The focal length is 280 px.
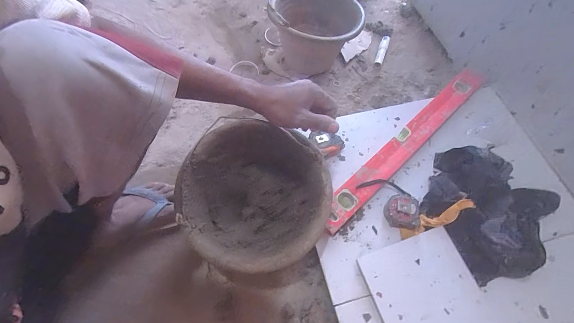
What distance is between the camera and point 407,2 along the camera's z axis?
0.966 meters

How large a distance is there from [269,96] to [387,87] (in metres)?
0.554

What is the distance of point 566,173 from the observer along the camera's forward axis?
625mm

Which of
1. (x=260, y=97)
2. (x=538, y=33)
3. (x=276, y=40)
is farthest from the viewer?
(x=276, y=40)

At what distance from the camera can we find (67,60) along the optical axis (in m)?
0.211

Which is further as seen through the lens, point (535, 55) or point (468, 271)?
point (535, 55)

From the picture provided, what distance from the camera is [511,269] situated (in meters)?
0.524

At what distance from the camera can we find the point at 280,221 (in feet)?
1.764

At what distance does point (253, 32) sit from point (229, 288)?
757mm

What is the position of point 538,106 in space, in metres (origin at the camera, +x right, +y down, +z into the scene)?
(0.601, -0.131, 0.661)

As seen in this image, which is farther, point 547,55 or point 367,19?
point 367,19

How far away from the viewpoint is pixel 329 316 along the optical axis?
1.671ft

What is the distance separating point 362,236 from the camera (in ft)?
1.854

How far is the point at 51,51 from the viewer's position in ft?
0.682

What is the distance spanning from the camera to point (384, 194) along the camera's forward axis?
602 millimetres

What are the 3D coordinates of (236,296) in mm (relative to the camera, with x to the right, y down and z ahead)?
(-97, 259, 532)

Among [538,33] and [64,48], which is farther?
[538,33]

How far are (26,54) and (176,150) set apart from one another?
20.18 inches

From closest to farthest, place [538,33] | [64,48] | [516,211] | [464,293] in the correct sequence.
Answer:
[64,48]
[464,293]
[516,211]
[538,33]

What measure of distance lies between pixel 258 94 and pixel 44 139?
9.29 inches

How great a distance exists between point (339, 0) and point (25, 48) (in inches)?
27.49

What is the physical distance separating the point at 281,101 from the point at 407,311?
430 millimetres

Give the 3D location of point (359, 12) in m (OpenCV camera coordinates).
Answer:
(0.184, -0.380, 0.706)
